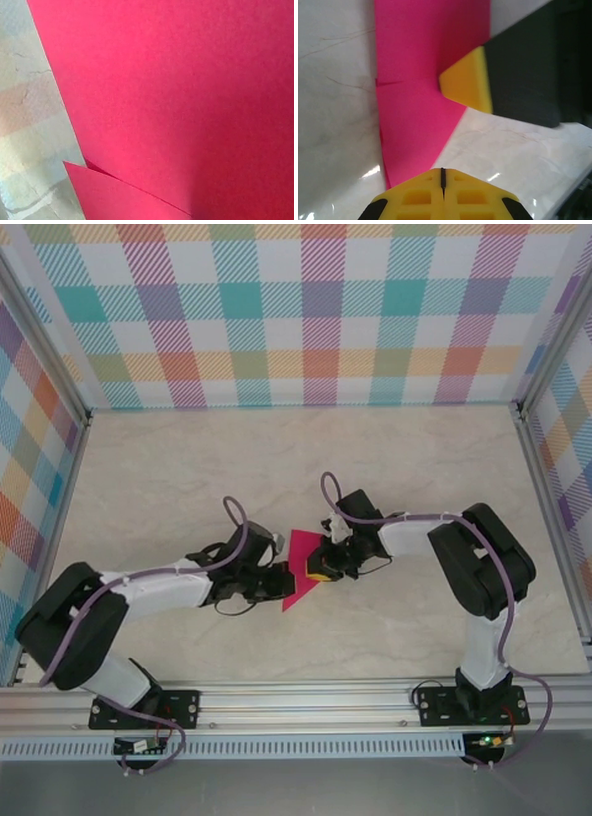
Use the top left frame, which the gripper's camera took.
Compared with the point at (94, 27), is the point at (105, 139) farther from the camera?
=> yes
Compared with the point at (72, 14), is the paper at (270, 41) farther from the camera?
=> no
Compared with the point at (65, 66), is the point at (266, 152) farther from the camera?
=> no
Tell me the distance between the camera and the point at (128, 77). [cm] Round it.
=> 9cm
